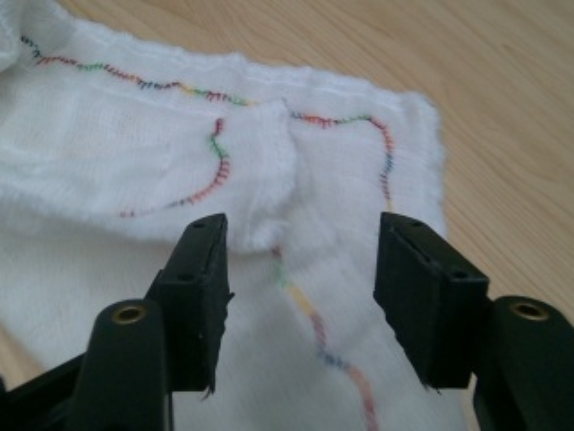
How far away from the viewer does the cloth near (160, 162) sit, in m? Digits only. 0.168
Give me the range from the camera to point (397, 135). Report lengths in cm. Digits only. 19.8
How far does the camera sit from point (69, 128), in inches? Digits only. 6.8
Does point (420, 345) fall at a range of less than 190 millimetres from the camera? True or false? True
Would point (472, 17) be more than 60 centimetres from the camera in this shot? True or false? False
